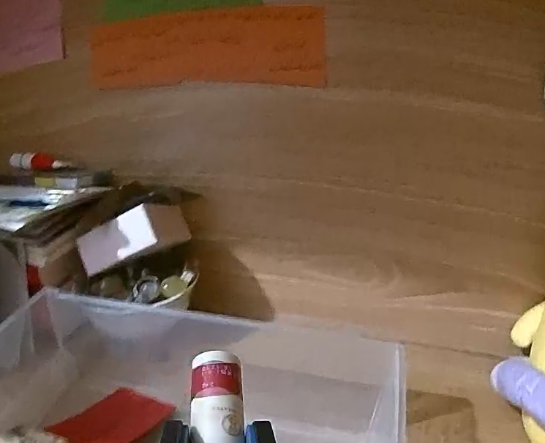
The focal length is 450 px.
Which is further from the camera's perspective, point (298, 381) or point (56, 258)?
point (56, 258)

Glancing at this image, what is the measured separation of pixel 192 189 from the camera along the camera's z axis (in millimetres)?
394

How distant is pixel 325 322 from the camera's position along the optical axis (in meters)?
0.399

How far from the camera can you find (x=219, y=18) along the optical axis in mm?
339

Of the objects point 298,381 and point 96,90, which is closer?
point 298,381

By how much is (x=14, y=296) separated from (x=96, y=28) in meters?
0.249

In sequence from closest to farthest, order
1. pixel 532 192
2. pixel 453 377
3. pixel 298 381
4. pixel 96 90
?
1. pixel 298 381
2. pixel 532 192
3. pixel 453 377
4. pixel 96 90

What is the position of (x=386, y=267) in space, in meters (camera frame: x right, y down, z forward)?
(0.096, 0.036, 0.370)

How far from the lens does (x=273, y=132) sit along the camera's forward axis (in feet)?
1.183

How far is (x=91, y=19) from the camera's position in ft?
1.191

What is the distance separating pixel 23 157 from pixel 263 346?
1.058ft

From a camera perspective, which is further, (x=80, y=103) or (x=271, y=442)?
(x=80, y=103)

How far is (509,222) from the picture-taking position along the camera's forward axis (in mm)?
328

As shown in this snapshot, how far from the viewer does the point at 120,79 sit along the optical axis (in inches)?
14.84

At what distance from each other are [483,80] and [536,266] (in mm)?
153

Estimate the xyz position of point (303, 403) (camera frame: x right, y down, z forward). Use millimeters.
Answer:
(23, 120, 283)

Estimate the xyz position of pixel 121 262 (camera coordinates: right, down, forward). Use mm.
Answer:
(-122, 31, 349)

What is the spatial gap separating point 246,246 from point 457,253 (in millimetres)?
182

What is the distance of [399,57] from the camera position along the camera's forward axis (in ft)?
1.034

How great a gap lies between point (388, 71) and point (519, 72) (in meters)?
0.101

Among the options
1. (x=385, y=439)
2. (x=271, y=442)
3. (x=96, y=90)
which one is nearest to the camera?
(x=271, y=442)

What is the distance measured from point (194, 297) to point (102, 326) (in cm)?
13.4

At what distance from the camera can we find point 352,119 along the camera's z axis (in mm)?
340
